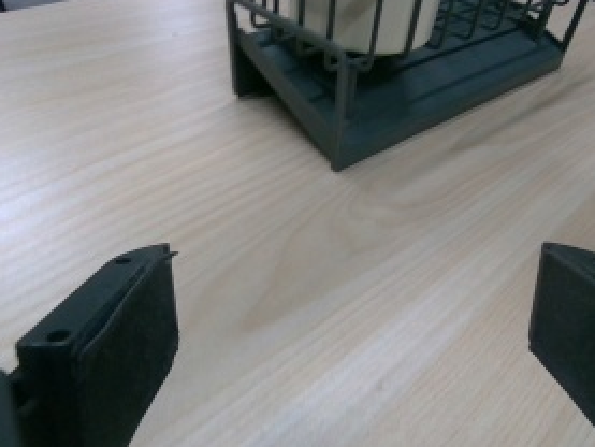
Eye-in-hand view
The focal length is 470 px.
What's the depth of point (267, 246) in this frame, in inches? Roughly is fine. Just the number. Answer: 8
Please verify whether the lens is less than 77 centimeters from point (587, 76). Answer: Yes.
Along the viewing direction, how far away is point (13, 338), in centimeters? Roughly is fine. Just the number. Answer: 16
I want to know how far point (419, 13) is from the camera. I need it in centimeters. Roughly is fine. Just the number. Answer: 22
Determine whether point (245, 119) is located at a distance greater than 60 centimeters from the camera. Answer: No.
